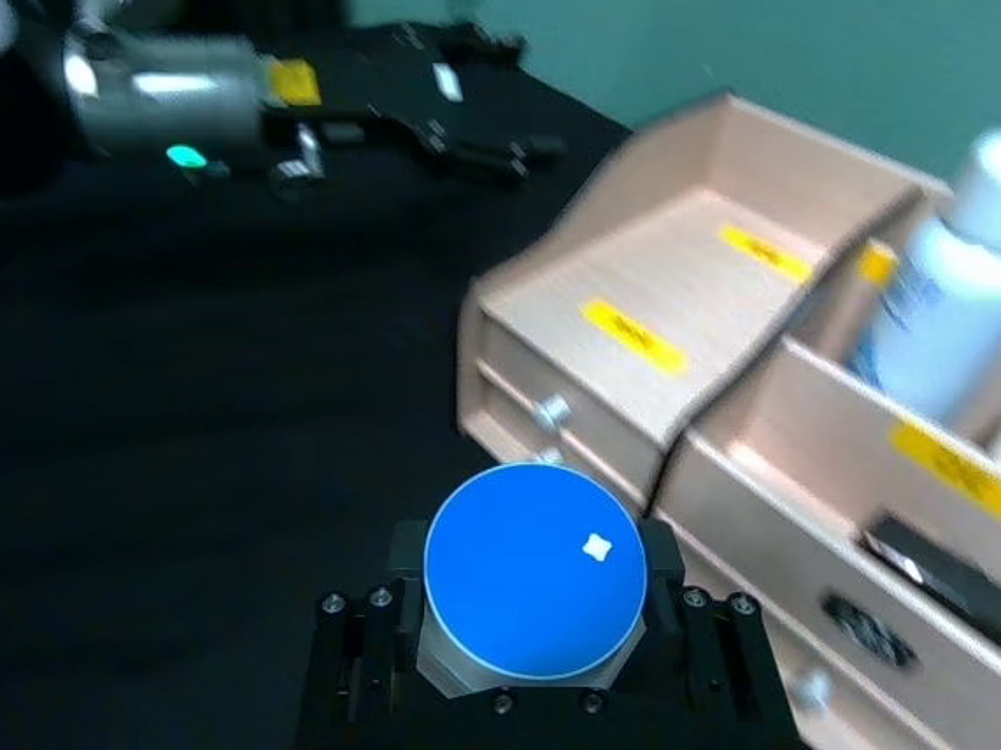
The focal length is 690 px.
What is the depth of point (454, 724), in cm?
10.1
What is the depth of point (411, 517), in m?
0.319
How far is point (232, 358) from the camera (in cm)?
39.0
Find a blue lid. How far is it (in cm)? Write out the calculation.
Pixel: (533, 570)
Opposite edges: (423, 580), (647, 580)
Apparent size = 647 - 423 = 224 px
Physical size ≈ 4.7 cm
Distance = focal length · physical size / apparent size = 690 · 4.7 / 224 = 14.5 cm
